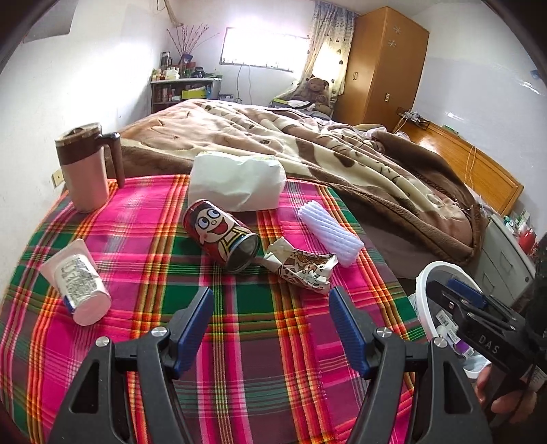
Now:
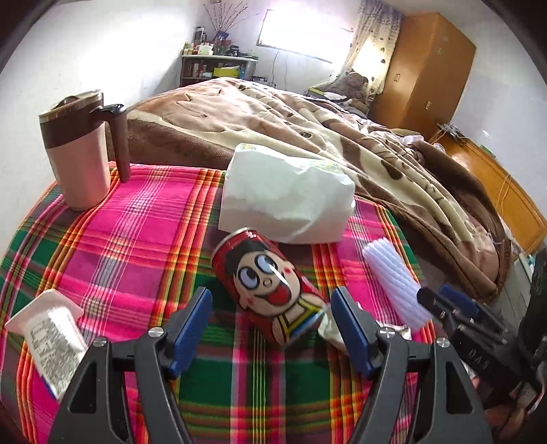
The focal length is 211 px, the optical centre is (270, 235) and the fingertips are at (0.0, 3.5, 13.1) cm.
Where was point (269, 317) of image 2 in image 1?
[215, 242]
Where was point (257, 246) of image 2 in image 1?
[208, 206]
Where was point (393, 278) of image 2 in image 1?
[320, 226]
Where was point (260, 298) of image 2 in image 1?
[210, 232]
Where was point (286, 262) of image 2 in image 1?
[228, 214]
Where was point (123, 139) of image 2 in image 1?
[119, 158]
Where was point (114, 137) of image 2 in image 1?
[113, 157]
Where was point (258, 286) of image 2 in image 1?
[208, 225]
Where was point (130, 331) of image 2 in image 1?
[131, 274]
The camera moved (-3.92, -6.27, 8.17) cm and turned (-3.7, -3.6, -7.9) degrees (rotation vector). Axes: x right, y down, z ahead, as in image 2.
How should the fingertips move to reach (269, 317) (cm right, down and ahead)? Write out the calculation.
In image 1: (215, 242)
Lens distortion: small
With the camera's turn undone = (215, 242) rotated by (3.7, 3.6, 7.9) degrees = (229, 222)
Disparity in y = 222 − 317 = -95 px
Pixels from centre = 222 − 235 = -13 px
Depth = (focal length × move down − pixels from centre × move ahead) ÷ disparity = (211 × (-6.27) − (-13) × 8.17) ÷ (-95) = (-1322.97 − (-106.21)) ÷ (-95) = -1216.76 ÷ (-95) = 12.8 cm
Right of the camera ≈ -0.1 cm
Down from the camera ≈ 5.2 cm
Offset = (right, down, depth) − fingertips = (-0.1, 5.2, 12.8) − (0.0, 3.5, 13.1) = (-0.1, 1.7, -0.3) cm
Between the fingers? maybe
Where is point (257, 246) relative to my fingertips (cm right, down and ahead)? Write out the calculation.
In image 1: (208, 206)
Lens distortion: small
With the camera's turn undone = (208, 206) rotated by (3.7, 3.6, 7.9) degrees = (227, 185)
Disparity in y = 185 − 246 = -61 px
Pixels from centre = 185 − 235 = -50 px
Depth = (focal length × move down − pixels from centre × move ahead) ÷ disparity = (211 × (-6.27) − (-50) × 8.17) ÷ (-61) = (-1322.97 − (-408.5)) ÷ (-61) = -914.47 ÷ (-61) = 15.0 cm
Right of the camera = (x − centre x) × depth ÷ focal length = (257 − 270) × 15.0 ÷ 211 = -0.9 cm
Down from the camera = (y − centre y) × depth ÷ focal length = (246 − 235) × 15.0 ÷ 211 = 0.8 cm
Offset = (right, down, depth) − fingertips = (-0.9, 0.8, 15.0) − (0.0, 3.5, 13.1) = (-0.9, -2.7, 1.9) cm
Between the fingers? no
